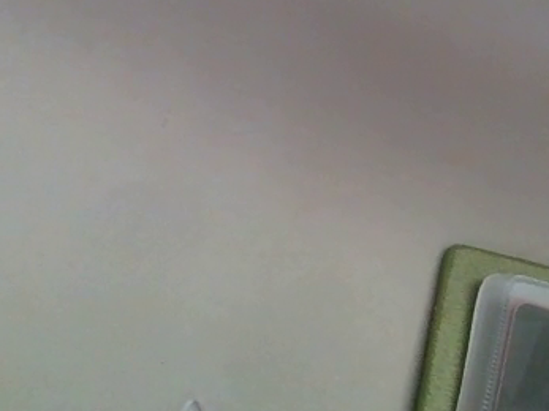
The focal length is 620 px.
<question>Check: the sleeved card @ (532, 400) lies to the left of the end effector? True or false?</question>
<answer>False</answer>
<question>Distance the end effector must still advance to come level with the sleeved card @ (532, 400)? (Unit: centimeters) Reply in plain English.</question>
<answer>For the fingertips to be even with the sleeved card @ (532, 400), the arm must advance 3.5 cm.</answer>
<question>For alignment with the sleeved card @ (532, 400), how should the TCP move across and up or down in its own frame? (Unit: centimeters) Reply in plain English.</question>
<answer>The in-plane displacement from the gripper axis to the sleeved card @ (532, 400) amounts to 6.5 cm to the right and 4.4 cm down.</answer>
